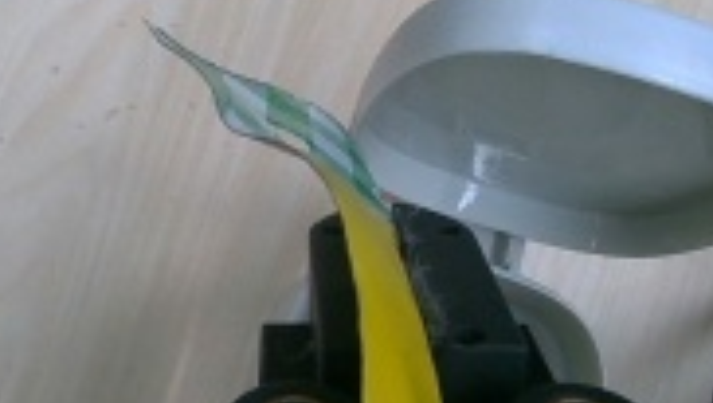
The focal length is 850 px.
Q: What is the depth value of point 41,365?
A: 26.2 cm
Q: Does point 127,146 sit beyond the 19 cm mark from the camera?
A: yes
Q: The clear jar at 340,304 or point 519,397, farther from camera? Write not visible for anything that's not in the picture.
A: not visible
Q: How far does the grey bowl at 597,123 lie from the point of view of this shot? Write not visible for anything that's not in the picture.
A: 15.2 cm
